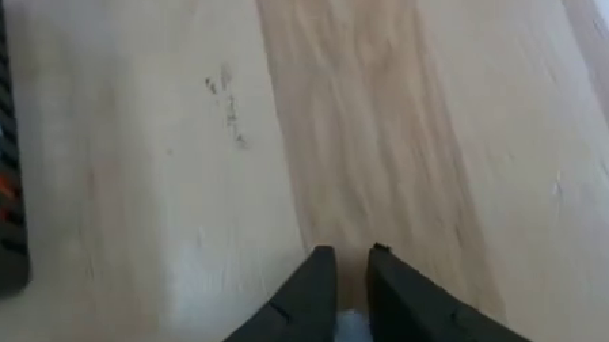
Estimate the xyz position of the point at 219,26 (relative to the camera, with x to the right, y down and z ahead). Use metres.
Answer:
(-0.023, -0.039, 0.123)

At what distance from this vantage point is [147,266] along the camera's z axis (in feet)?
0.349

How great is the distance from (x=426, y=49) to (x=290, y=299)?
0.267 ft

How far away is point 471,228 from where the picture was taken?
11.0cm

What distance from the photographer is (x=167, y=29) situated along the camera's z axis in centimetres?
12.3

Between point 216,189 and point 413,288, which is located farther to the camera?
point 216,189

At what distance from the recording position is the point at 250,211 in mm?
110

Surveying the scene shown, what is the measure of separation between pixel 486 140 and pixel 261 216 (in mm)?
62

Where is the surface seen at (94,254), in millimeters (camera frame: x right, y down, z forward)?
(-51, 20, 107)

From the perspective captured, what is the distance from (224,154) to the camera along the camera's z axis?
11.4cm

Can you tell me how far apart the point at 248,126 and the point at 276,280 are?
40 millimetres

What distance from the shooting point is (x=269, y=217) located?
0.110 meters

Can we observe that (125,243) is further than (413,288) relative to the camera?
Yes

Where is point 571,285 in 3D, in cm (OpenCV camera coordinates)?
(6.7, 2.9, 10.6)

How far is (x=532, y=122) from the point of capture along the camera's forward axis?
0.384ft

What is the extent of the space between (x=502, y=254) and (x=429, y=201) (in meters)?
0.022

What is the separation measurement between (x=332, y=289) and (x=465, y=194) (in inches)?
1.95

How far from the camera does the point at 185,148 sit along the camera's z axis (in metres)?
0.114

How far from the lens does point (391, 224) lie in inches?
4.32

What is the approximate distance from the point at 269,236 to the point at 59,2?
88 millimetres

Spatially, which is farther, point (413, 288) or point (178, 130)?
point (178, 130)
